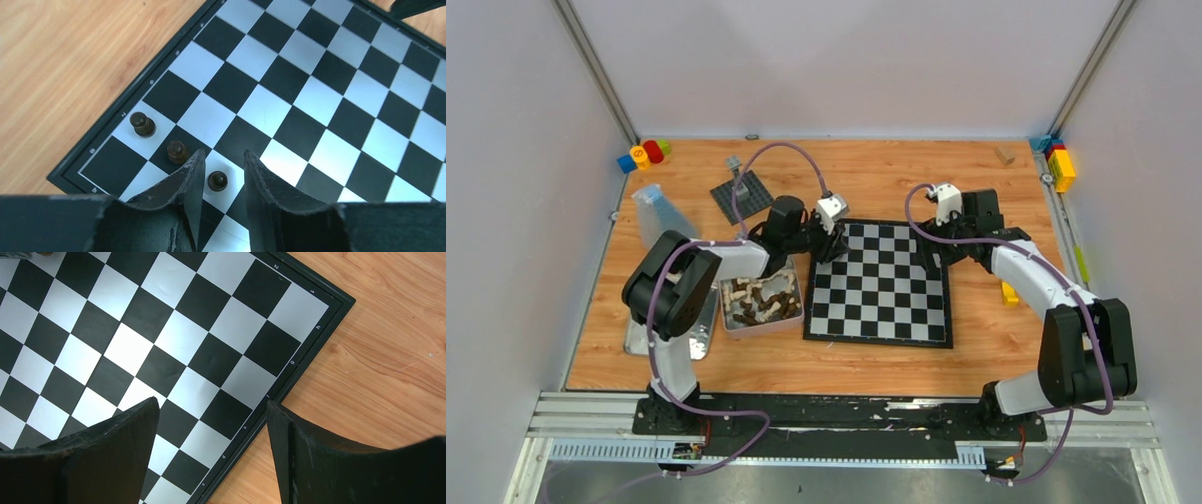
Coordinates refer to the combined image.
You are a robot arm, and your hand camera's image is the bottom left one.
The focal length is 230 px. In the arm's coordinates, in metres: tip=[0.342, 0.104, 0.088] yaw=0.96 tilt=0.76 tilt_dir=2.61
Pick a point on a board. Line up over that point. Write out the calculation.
Board: at (336, 304)
Spot straight below the gripper: (219, 390)
Gap right in the picture ≈ 0.097 m
Gap up in the picture ≈ 0.071 m
Picture right, in the arm's axes = (cos(yaw), sin(yaw)) = (cos(0.96), sin(0.96)) = (0.574, 0.819)
Picture up, in the arm's axes = (-sin(yaw), cos(yaw)) = (-0.819, 0.574)
Move = gap right * picture right + gap up * picture up = 0.097 * (0.574, 0.819) + 0.071 * (-0.819, 0.574) = (-0.002, 0.120) m
New position = tip + move = (0.342, 0.104) + (-0.002, 0.120) = (0.340, 0.224) m
Distance to move = sqrt((-0.002)^2 + 0.120^2) = 0.120 m
Already lined up (within 0.02 m)? 0.120 >= 0.02, so no
